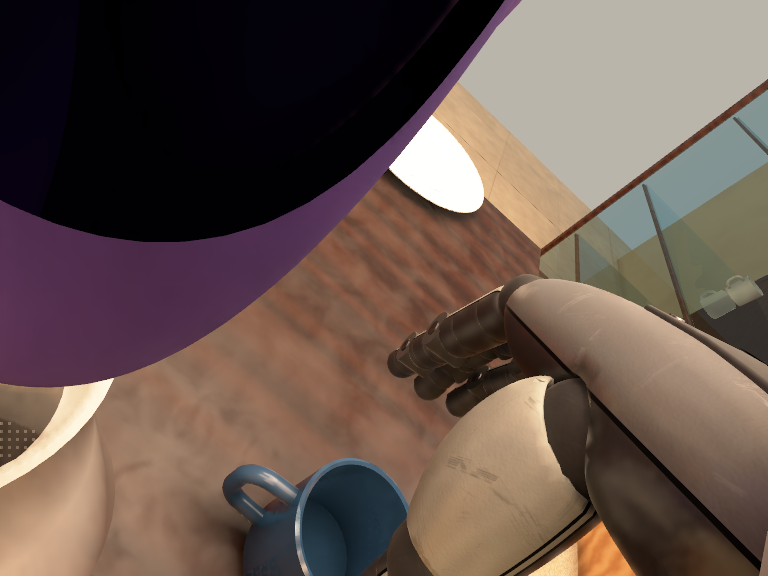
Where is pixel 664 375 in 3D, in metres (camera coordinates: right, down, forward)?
(0.038, 0.012, 0.064)

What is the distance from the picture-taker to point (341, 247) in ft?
1.799

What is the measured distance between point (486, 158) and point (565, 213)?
840 millimetres

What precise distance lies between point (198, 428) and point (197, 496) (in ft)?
0.151

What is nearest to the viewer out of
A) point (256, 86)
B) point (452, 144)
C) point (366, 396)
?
point (256, 86)

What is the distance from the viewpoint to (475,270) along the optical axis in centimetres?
70.7

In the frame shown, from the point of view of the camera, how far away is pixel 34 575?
0.127m

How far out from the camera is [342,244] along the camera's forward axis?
552 mm

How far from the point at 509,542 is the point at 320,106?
6.8 centimetres

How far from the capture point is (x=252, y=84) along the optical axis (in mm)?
34

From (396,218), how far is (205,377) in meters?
0.368

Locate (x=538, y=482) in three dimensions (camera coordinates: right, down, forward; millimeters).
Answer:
(23, 29, 70)

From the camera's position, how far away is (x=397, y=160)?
741 millimetres

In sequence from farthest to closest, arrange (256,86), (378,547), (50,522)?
(378,547) > (50,522) > (256,86)

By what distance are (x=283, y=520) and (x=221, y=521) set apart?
66 millimetres

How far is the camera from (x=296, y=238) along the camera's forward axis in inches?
0.87

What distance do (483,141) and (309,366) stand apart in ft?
10.754

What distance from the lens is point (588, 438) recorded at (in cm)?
6.7

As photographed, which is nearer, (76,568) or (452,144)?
(76,568)

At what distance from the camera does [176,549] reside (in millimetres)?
291

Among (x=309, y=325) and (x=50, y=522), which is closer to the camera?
(x=50, y=522)

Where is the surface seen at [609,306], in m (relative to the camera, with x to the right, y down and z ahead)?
(0.040, 0.003, 0.085)
